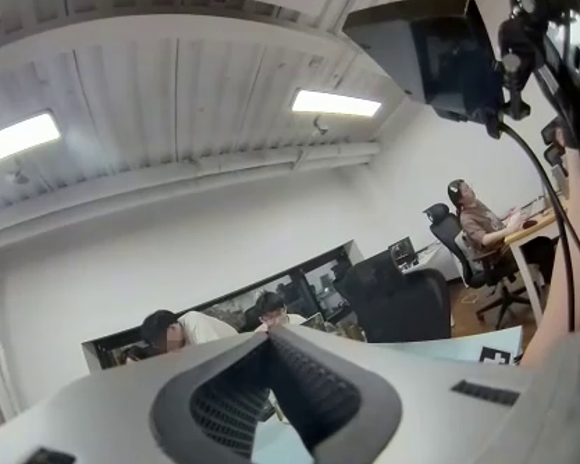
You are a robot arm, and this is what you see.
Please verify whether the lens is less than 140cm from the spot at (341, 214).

No.

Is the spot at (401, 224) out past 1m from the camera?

Yes.

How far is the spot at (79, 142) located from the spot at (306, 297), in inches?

111.9

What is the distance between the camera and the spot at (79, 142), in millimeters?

1108

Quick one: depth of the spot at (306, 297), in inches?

100.1

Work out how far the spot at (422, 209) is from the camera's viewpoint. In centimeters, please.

264.4

